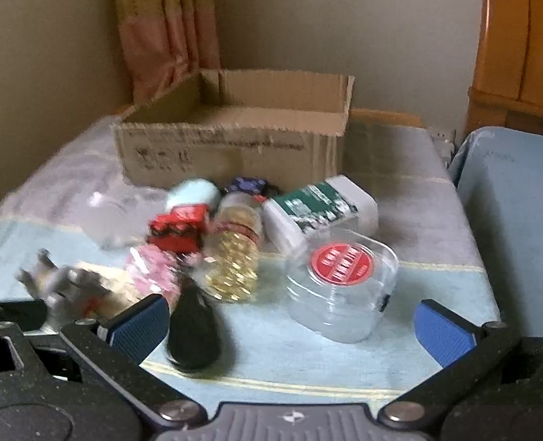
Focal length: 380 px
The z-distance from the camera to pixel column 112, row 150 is 0.506 meters.
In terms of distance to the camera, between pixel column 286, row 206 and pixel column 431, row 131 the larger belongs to pixel column 431, row 131.
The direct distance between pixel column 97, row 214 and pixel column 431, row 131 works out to 1.017 meters.
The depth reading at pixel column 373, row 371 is 0.236 meters.
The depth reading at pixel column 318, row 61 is 1.047 meters.
